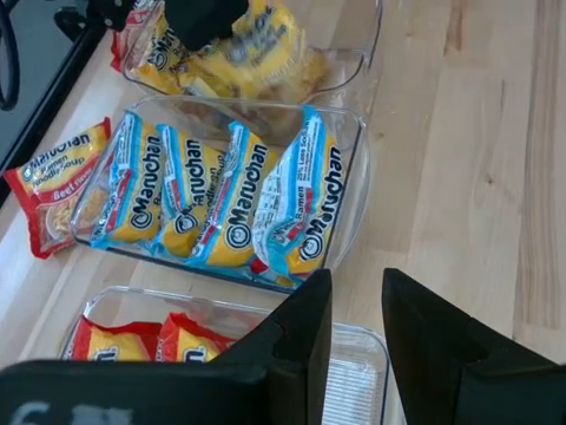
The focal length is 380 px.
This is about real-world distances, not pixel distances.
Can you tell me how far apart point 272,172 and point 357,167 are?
68mm

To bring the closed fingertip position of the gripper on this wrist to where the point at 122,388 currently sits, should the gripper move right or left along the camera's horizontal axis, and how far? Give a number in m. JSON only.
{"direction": "left", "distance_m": 0.036}

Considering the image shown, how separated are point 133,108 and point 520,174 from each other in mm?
376

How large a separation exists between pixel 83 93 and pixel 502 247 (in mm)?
594

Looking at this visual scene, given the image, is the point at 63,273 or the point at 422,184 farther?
the point at 63,273

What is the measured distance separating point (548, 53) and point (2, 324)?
67.8 centimetres

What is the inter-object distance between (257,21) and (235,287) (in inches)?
10.00

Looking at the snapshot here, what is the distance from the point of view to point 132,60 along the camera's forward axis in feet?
1.802

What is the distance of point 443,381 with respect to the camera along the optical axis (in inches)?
2.43

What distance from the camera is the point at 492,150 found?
0.362 metres

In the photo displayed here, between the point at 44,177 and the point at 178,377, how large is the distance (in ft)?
1.668

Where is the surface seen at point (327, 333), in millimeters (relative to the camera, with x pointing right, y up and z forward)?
(10, -26, 82)

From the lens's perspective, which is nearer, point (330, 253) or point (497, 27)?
point (330, 253)

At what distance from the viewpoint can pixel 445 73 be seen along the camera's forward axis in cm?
41.5

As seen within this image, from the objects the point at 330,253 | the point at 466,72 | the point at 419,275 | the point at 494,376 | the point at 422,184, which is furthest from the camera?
the point at 466,72

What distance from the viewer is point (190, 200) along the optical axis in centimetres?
33.4

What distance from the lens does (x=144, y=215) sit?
0.346 m

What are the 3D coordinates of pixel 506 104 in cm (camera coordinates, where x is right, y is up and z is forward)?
(23.4, 11.3, 37.8)

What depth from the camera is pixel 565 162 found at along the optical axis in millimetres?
335

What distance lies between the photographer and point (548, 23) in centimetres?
40.4

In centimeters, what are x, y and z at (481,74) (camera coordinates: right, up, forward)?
(21.9, 15.2, 40.1)

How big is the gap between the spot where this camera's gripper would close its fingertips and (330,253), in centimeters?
16.2

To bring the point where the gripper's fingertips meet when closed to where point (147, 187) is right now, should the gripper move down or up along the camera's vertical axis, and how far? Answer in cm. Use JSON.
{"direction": "up", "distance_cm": 4.3}

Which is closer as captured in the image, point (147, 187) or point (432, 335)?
point (432, 335)

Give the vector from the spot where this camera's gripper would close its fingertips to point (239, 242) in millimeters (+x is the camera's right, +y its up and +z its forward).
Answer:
(-54, -4, 203)

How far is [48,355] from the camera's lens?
0.422m

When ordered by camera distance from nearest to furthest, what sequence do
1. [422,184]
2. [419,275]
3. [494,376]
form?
[494,376]
[419,275]
[422,184]
